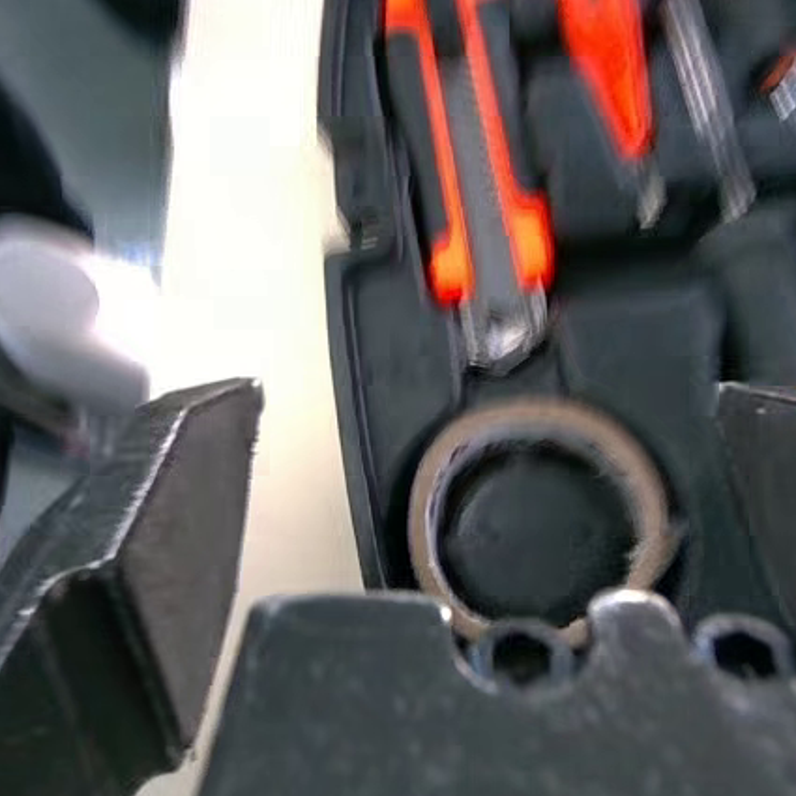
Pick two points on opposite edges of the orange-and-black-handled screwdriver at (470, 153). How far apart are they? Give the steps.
Physical span ≈ 2.7 cm
Edges: (413, 164), (522, 145)
Apparent span = sqrt((522 - 413)^2 + (164 - 145)^2) = 111 px
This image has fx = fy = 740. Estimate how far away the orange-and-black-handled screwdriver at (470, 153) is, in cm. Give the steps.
Distance = focal length * physical span / apparent span = 740 * 2.7 / 111 = 18.0 cm
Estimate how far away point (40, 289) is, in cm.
37.8
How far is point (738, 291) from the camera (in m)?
0.156
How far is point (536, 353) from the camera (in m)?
0.158
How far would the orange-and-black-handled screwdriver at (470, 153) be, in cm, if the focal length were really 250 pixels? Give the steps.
Distance = focal length * physical span / apparent span = 250 * 2.7 / 111 = 6.1 cm
